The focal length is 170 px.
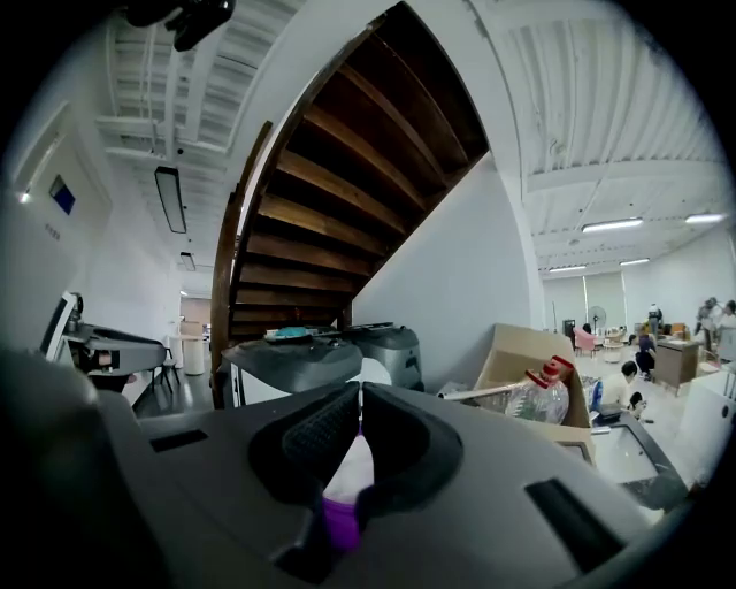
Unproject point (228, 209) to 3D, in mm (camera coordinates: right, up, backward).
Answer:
(-1224, 802, -1225)

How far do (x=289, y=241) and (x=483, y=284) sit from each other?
1467mm

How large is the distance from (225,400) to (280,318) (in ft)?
3.800

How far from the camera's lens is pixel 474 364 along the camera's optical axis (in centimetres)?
114.7

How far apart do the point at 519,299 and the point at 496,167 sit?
43.16 inches

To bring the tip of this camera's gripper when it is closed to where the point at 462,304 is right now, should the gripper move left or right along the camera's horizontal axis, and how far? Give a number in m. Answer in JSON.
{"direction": "right", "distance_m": 0.772}

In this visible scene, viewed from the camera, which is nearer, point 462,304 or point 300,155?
point 300,155

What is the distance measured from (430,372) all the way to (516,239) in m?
1.251

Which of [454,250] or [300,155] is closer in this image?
[300,155]

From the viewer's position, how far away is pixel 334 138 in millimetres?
684

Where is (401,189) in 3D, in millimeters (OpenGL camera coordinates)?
(266, 776, -1094)

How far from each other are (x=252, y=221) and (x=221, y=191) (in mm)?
1324

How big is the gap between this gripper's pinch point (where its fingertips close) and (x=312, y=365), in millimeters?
469

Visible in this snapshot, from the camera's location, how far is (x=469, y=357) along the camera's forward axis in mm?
1177

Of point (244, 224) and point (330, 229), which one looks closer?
point (244, 224)

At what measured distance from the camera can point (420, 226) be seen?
144.9 cm

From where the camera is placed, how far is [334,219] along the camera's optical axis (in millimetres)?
1180

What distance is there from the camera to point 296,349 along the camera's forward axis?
0.605 m

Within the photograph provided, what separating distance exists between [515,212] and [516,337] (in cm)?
94.2

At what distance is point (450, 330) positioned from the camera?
1.294m

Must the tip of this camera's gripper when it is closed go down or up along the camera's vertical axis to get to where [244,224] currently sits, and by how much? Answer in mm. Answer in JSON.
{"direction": "up", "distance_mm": 485}

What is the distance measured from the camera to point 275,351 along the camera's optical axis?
1.873 ft

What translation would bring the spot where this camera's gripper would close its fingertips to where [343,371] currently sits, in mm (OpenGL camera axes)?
(-69, -209, -494)

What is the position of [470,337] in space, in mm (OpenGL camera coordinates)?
(813, -296, -1186)

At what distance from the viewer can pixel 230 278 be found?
4.045 ft
